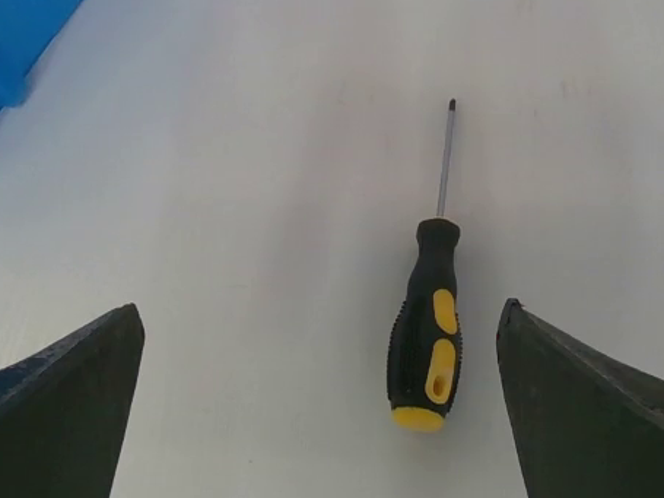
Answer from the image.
Is the point at 272,314 in excess of 50 cm from the lens? Format: JSON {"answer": false}
Estimate the camera's range to the point at 247,354. Measure in centimetres. Format: JSON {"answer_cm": 24.8}
Checking: how far is the point at 593,327 from my camera right now, in centimetres? Format: JSON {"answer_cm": 24.1}
Which one is closer to the lens, the point at 292,399 or the point at 495,171, in this image? Format: JSON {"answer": "point at 292,399"}
